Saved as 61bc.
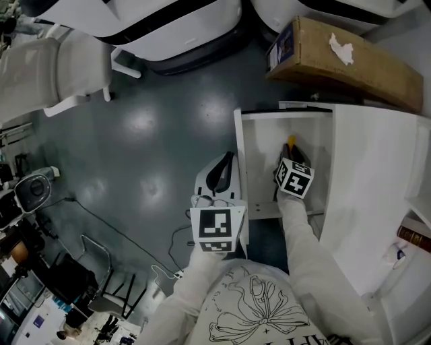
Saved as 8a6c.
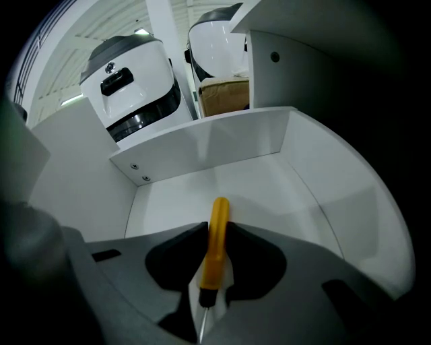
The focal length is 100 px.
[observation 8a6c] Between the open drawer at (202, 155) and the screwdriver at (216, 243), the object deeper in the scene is the open drawer.
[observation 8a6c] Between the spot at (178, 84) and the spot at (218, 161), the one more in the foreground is the spot at (218, 161).
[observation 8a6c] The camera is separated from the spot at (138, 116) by 15.8 inches.
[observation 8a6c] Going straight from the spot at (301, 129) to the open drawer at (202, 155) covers 5.9 inches.
